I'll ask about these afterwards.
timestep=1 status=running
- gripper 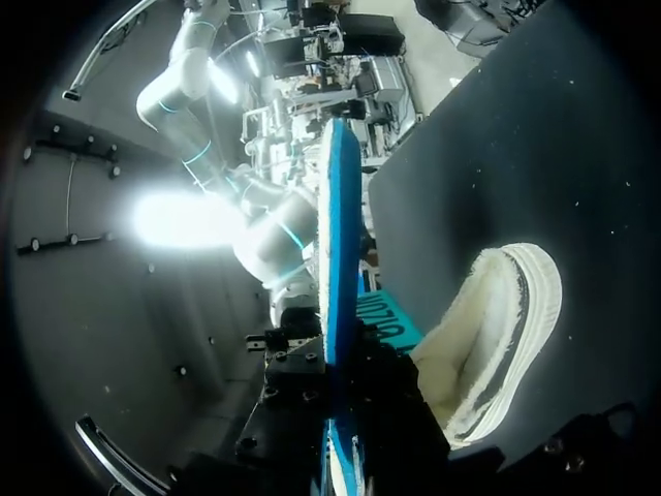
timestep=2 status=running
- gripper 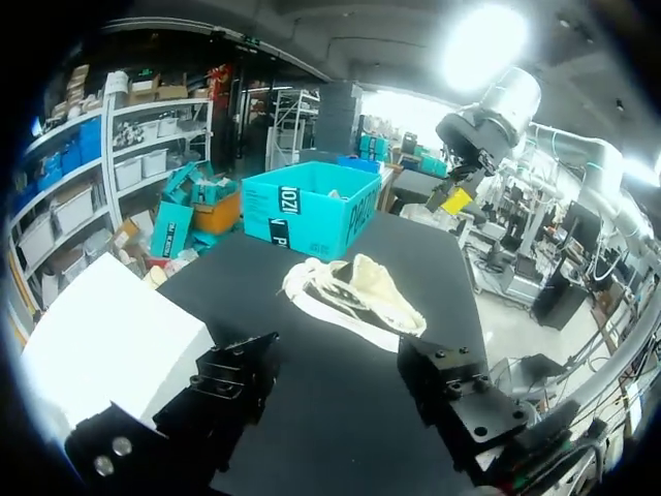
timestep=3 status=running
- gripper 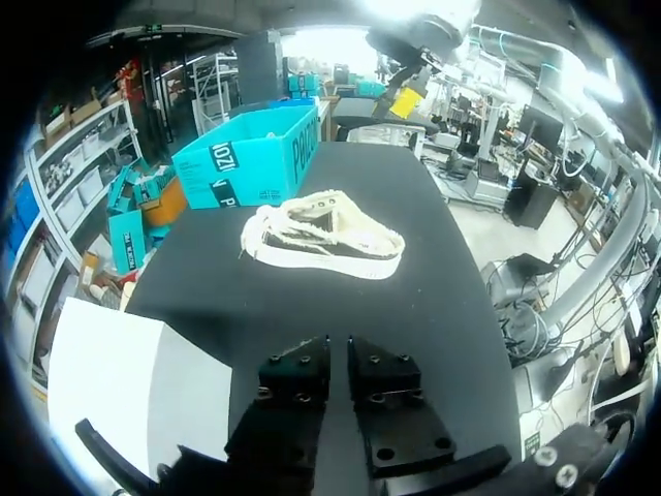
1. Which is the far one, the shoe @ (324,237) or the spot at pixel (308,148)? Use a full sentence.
Seen from the camera, of the shoe @ (324,237) and the spot at pixel (308,148) the further one is the spot at pixel (308,148).
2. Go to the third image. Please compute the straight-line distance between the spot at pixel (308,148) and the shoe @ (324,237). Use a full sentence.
The distance separating the spot at pixel (308,148) and the shoe @ (324,237) is roughly 0.39 metres.
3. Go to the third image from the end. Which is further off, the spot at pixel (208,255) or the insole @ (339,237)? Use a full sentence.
Looking at the spot at pixel (208,255) and the insole @ (339,237), the one further back is the spot at pixel (208,255).
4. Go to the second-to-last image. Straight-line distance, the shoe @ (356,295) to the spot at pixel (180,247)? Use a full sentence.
Going straight from the shoe @ (356,295) to the spot at pixel (180,247) covers 1.41 metres.
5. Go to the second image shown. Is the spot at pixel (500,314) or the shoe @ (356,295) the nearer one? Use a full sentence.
Of the spot at pixel (500,314) and the shoe @ (356,295), the one in front from the camera's view is the shoe @ (356,295).
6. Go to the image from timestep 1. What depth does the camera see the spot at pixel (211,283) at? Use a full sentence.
From the lens, the spot at pixel (211,283) is about 2.68 metres away.
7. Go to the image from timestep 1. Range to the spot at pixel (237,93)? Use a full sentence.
In camera coordinates, the spot at pixel (237,93) has a depth of 2.96 metres.
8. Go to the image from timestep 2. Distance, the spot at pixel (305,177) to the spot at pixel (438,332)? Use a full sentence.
The Euclidean distance from the spot at pixel (305,177) to the spot at pixel (438,332) measures 0.68 metres.
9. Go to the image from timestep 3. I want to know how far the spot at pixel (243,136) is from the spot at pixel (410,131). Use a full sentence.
Measured in 3D, the distance from the spot at pixel (243,136) to the spot at pixel (410,131) is 1.03 metres.
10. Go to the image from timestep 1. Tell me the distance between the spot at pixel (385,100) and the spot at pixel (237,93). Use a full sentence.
The 3D distance between the spot at pixel (385,100) and the spot at pixel (237,93) comes to 3.25 metres.
